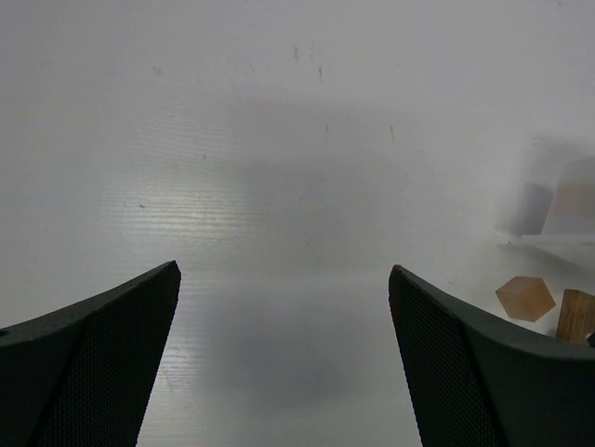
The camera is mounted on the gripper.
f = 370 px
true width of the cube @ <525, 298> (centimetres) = 4.1
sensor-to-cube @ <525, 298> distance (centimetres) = 33.4
